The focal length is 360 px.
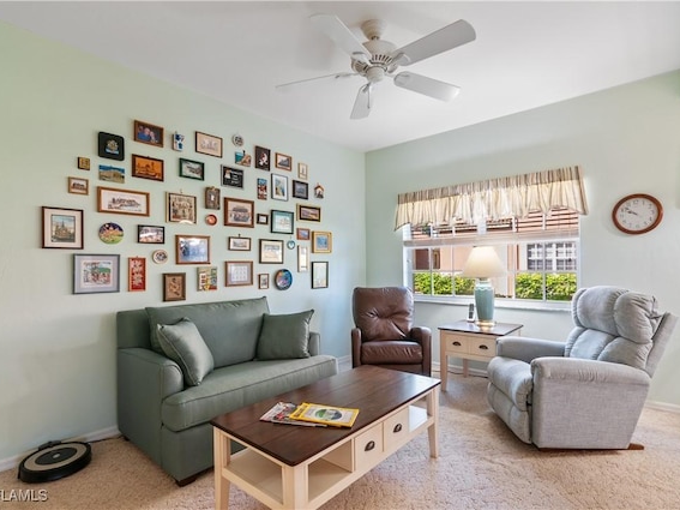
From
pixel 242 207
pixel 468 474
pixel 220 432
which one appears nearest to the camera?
pixel 220 432

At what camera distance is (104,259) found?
2.62 metres

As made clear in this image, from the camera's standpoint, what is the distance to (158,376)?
2.14m

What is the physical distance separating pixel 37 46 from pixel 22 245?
4.20 ft

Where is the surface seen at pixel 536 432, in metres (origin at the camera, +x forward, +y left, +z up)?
(2.20, -1.21, -1.09)

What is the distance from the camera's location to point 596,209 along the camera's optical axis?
3130 millimetres

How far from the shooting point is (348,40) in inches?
75.3

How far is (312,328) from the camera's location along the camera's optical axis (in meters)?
4.04

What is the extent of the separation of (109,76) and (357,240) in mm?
2963

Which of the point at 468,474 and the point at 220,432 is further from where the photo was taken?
the point at 468,474

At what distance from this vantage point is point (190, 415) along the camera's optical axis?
203 cm

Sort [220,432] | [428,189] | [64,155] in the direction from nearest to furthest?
[220,432] → [64,155] → [428,189]

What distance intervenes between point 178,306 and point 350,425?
5.60 ft

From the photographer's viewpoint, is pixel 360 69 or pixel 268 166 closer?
pixel 360 69

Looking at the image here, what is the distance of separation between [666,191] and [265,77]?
330 cm

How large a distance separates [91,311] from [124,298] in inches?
8.4

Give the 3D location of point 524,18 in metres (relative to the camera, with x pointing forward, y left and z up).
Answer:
(2.14, -1.10, 1.41)

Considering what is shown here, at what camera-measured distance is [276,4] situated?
206 centimetres

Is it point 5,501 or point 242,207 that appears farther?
point 242,207

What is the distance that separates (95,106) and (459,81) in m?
2.72

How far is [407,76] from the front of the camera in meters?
2.24

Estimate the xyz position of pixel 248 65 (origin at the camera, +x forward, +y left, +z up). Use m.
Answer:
(2.71, 0.67, 1.40)

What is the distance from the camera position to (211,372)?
254cm
